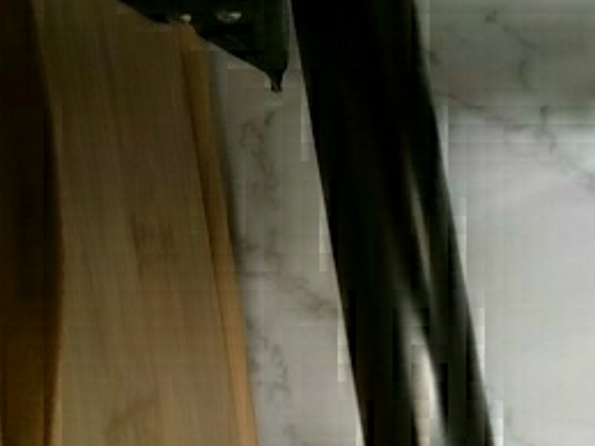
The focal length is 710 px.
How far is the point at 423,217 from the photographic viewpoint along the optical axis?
0.116 m

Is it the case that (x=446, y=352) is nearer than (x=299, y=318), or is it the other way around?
(x=446, y=352)

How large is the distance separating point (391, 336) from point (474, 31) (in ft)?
0.406

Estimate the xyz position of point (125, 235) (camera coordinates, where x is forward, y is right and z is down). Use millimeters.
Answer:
(136, -33, 2)

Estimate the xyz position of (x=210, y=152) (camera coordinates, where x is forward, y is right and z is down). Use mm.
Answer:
(197, -24, -19)

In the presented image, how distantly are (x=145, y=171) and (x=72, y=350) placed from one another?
51 millimetres

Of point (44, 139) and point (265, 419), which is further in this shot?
point (265, 419)

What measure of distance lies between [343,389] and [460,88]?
0.095 m

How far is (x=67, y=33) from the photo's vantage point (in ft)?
0.404

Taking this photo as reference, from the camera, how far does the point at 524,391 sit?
0.198 m

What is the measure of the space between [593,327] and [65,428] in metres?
0.148

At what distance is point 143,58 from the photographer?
0.159 meters

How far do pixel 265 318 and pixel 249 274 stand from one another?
0.046ft

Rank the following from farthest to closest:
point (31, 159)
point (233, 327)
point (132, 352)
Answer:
point (233, 327)
point (132, 352)
point (31, 159)

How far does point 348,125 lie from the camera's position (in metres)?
0.118

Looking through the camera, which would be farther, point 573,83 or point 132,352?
point 573,83

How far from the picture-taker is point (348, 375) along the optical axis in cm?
20.8

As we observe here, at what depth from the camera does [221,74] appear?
218mm

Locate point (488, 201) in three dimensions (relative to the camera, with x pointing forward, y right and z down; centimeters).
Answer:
(20.3, 5.5, -0.6)

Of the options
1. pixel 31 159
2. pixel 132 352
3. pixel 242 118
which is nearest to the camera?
pixel 31 159

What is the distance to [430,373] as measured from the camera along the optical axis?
0.371ft

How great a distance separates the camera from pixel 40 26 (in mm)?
114

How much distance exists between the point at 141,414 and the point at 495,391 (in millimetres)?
109
